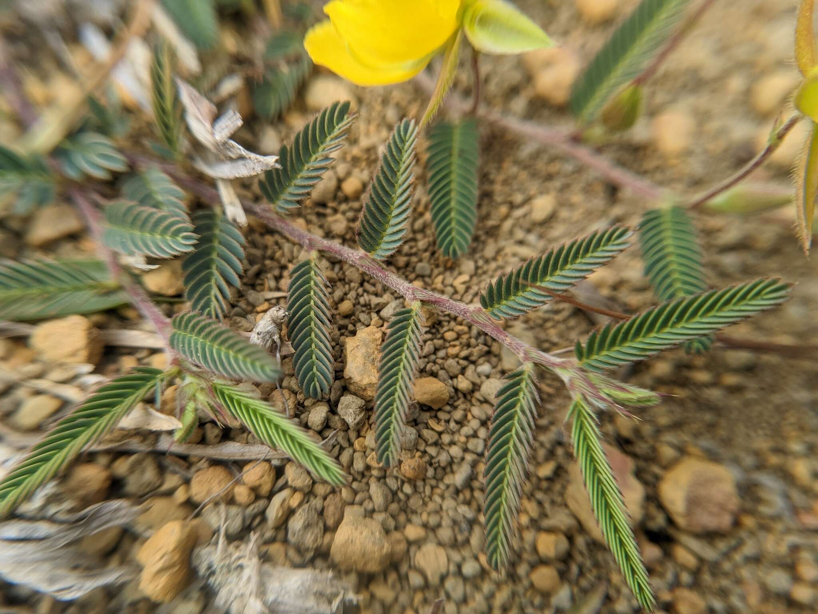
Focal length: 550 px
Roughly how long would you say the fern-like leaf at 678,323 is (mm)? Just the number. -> 31
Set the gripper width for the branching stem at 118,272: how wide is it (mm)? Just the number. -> 2
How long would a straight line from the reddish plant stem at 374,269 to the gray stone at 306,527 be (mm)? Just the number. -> 41
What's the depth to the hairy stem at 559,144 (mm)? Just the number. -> 111
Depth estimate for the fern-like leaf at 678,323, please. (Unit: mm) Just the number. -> 76
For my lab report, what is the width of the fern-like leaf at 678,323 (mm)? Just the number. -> 6
